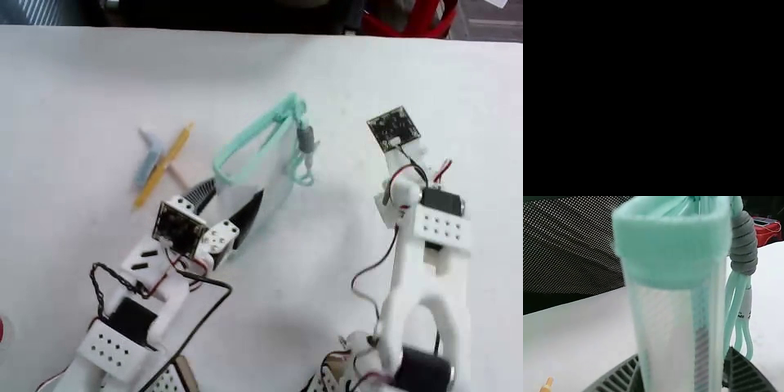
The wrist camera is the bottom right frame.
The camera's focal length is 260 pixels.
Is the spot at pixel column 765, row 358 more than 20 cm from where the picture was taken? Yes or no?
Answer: Yes.
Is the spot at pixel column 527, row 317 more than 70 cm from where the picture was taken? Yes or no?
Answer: No.
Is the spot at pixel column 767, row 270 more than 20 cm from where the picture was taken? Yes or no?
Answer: Yes.
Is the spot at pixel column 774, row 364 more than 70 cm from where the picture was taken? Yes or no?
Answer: No.
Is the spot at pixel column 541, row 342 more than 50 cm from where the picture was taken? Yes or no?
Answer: No.
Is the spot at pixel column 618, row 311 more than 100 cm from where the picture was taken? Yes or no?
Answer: No.
